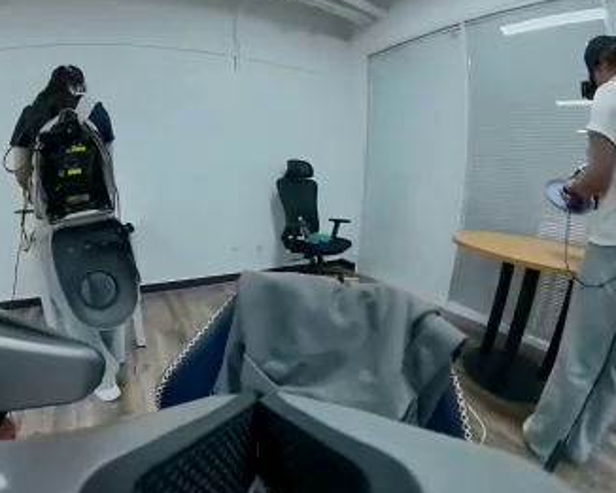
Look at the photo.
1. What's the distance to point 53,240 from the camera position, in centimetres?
74.3 cm
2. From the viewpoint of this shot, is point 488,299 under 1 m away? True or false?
false
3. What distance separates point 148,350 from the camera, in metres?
1.400 m
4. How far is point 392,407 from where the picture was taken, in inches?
10.6 in
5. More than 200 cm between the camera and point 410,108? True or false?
true
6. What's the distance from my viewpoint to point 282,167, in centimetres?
261.9 cm
